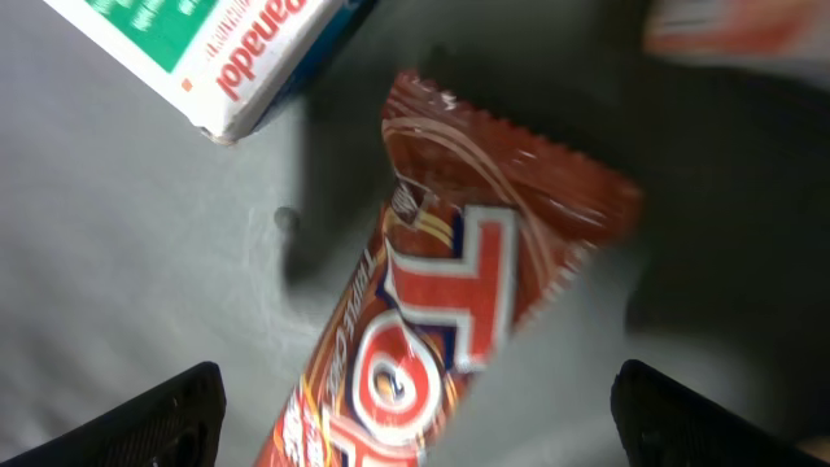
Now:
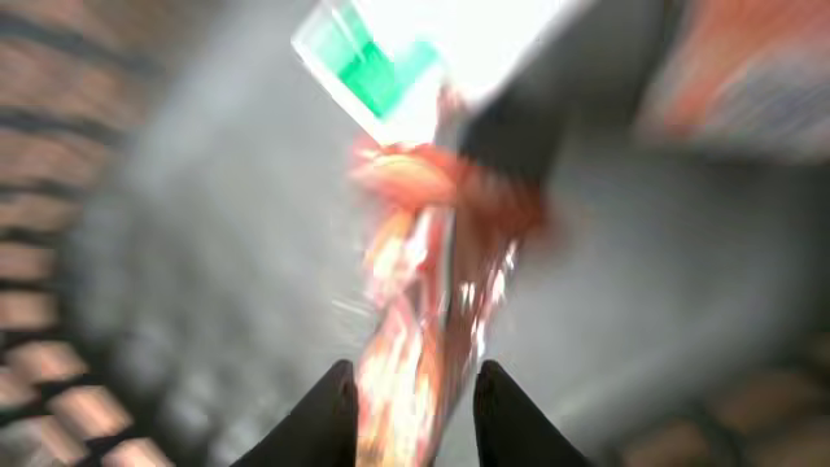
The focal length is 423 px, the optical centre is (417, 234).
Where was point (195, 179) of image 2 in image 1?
out of view
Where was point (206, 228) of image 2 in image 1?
out of view
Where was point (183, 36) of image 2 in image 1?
out of view
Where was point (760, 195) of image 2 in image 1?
out of view
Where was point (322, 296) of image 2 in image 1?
[151, 319]
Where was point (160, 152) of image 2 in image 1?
out of view
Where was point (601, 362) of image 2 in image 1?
[576, 409]
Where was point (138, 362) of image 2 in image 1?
out of view
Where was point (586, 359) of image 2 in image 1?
[555, 406]
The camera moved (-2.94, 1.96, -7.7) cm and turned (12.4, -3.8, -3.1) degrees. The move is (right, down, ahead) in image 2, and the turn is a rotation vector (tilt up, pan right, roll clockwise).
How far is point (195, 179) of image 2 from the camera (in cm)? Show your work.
In image 1: out of view, so can't triangulate
Depth by eye ≈ 20.7 cm
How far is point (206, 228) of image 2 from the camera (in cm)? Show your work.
In image 1: out of view, so can't triangulate
Depth by eye ≈ 21.0 cm
